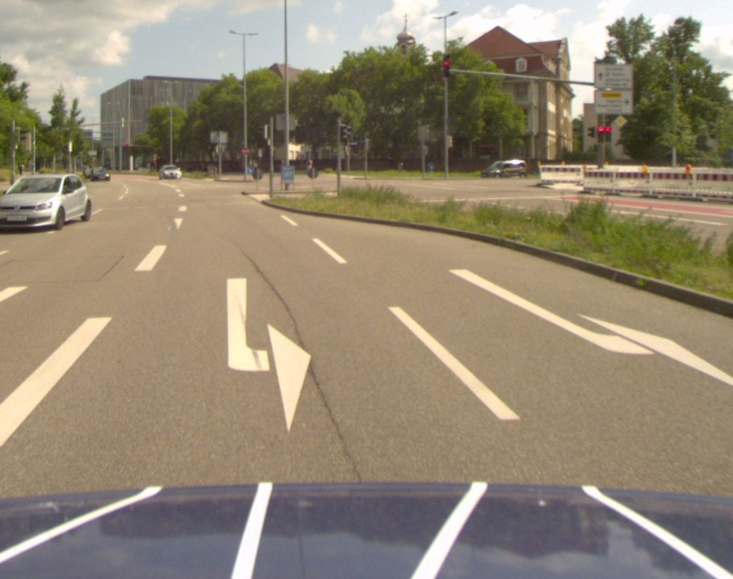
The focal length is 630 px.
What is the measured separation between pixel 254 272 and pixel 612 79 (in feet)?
87.3

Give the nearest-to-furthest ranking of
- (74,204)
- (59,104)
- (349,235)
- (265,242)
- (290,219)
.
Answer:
1. (265,242)
2. (349,235)
3. (74,204)
4. (290,219)
5. (59,104)

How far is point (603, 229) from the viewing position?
11500mm

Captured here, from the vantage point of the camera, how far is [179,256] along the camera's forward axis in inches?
447

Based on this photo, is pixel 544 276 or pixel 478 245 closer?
pixel 544 276

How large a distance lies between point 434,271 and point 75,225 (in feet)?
38.9

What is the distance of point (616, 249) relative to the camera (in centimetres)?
1091

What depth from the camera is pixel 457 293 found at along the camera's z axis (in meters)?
8.32

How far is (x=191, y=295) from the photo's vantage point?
8.11m

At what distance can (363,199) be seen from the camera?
22118mm

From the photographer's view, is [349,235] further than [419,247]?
Yes

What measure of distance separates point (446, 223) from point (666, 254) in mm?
6587

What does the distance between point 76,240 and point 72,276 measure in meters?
5.01

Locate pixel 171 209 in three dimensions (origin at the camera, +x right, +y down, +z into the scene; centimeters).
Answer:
(-723, -286, 2228)

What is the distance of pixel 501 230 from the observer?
40.7ft

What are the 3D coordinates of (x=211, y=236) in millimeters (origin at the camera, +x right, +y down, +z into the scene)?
(-3638, -1198, 14270)

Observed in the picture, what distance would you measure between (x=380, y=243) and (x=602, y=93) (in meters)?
22.6

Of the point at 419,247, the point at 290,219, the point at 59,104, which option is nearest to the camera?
the point at 419,247

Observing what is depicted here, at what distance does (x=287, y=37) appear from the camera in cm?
2992

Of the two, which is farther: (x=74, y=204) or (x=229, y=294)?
(x=74, y=204)

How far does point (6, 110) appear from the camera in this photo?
47.1 metres

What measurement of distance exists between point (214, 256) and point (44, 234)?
6.46 metres

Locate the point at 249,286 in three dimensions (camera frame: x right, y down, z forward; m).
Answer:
(-1.66, -0.04, 8.68)
